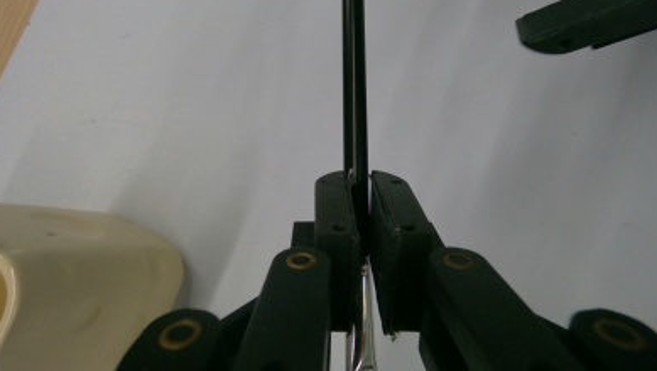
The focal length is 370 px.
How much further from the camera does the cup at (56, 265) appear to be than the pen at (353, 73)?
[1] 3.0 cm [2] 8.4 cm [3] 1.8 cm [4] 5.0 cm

4

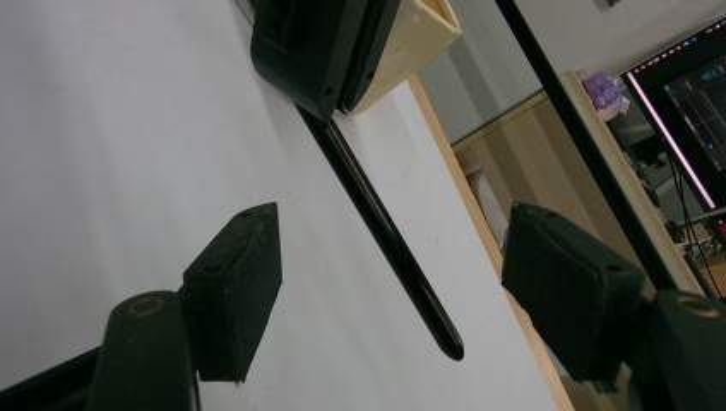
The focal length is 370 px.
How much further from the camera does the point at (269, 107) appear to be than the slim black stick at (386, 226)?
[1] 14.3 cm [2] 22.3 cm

1

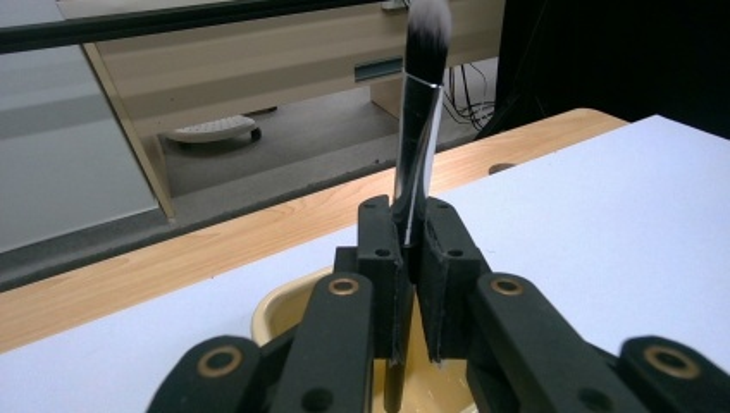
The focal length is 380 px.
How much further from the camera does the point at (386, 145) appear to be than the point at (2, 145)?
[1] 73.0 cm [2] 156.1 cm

1

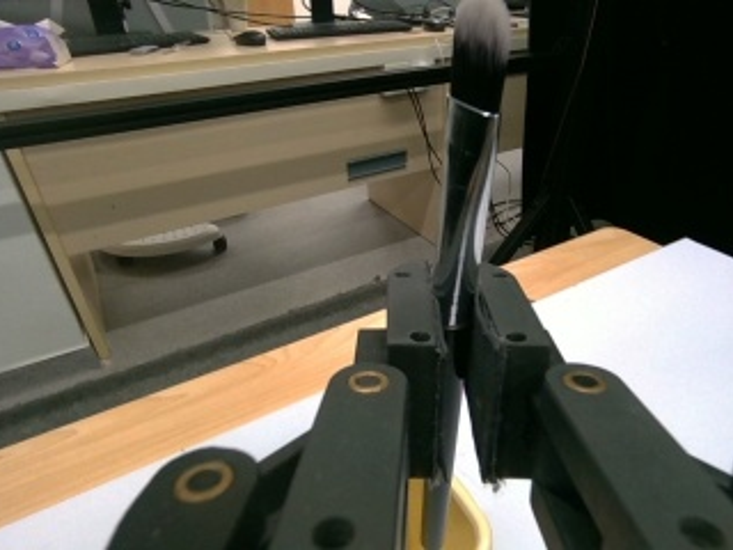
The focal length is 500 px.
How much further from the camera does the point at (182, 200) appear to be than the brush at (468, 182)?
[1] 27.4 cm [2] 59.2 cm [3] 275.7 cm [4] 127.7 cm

4

